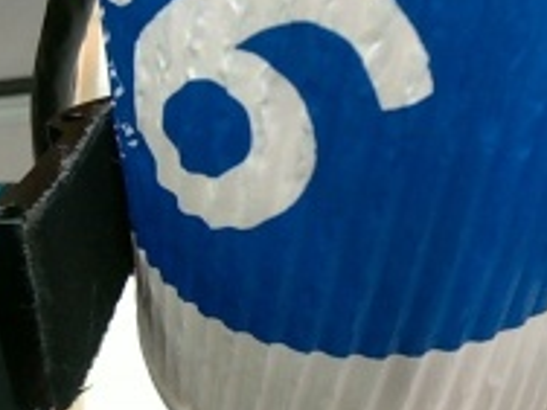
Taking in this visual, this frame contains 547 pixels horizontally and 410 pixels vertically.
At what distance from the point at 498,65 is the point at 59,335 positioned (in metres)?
0.062

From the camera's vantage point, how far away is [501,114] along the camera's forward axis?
0.065 m

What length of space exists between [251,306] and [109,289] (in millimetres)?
28

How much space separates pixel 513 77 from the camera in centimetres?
6.3

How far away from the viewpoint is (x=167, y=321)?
0.091m

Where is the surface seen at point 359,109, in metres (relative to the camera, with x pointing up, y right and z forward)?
(0.010, 0.009, 0.065)

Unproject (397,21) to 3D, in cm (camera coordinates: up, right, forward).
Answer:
(1.8, 1.2, 6.0)

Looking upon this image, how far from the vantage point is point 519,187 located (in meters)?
0.069

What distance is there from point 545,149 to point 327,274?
0.093 feet

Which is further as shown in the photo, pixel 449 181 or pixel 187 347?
pixel 187 347

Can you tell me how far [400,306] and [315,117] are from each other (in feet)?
0.082

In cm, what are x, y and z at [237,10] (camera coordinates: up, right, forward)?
(2.0, -0.4, 6.4)

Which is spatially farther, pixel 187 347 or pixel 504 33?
pixel 187 347

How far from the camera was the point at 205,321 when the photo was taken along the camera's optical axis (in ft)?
0.279

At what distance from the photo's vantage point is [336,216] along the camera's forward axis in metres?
0.071

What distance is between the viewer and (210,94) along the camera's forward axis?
2.74 inches

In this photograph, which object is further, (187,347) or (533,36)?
(187,347)

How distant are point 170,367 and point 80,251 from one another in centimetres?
2.3

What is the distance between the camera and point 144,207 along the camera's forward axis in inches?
3.40

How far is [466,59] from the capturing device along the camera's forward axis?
61mm
